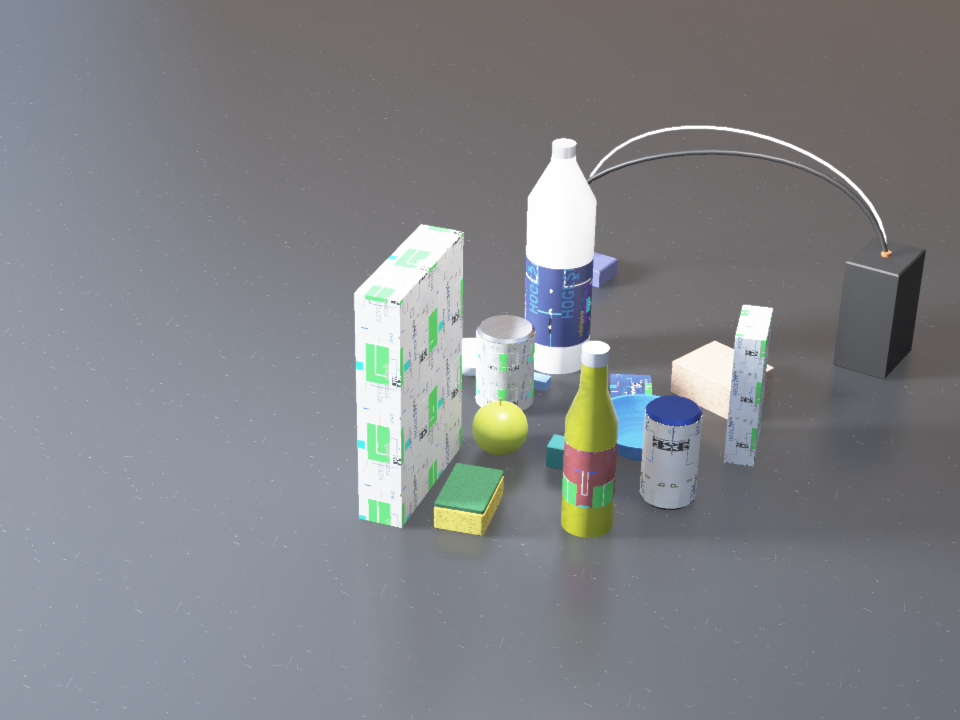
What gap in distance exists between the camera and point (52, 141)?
121.74 inches

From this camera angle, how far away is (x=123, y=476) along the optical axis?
217.0 centimetres

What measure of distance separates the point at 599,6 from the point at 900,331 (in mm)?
1579

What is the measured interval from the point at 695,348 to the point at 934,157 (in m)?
0.844

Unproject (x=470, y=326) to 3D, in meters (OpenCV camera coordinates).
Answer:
(-0.013, -0.047, 2.520)

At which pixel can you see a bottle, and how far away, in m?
(560, 262), 2.326 m

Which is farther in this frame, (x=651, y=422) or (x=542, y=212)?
(x=542, y=212)

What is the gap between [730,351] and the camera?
2.369m

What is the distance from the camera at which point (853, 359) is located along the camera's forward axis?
241.5 cm

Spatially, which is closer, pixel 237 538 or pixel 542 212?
pixel 237 538

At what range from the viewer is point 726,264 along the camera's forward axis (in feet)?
8.877

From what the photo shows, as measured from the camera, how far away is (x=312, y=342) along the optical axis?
247.3cm

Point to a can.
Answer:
(670, 452)

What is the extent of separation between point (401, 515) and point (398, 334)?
23.5 centimetres

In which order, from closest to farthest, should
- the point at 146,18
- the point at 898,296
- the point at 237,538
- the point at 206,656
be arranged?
1. the point at 206,656
2. the point at 237,538
3. the point at 898,296
4. the point at 146,18

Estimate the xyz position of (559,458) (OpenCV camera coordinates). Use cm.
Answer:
(9.6, 11.9, 218.9)

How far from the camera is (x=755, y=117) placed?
3237 millimetres

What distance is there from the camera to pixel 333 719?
5.865 feet

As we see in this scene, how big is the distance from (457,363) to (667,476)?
0.936 feet
